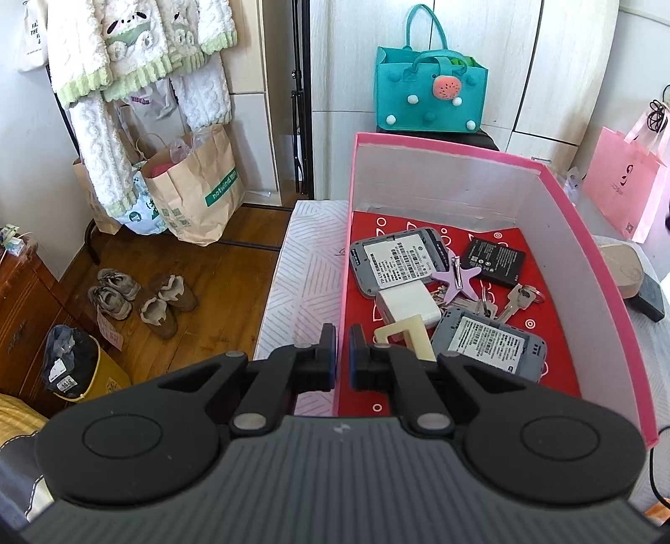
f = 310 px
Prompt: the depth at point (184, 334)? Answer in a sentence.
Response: The distance between the lens and point (184, 334) is 95.8 cm.

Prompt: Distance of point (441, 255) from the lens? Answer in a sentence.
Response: Judging by eye, point (441, 255) is 29.3 cm from the camera.

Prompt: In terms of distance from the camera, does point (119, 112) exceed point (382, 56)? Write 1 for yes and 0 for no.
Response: 1

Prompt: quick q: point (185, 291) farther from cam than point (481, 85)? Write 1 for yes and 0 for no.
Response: 1

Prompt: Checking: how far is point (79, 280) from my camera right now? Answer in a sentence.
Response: Along the camera's viewing axis, point (79, 280) is 102.1 cm out.

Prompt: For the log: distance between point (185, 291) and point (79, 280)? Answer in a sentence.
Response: The straight-line distance between point (185, 291) and point (79, 280) is 59.6 cm.

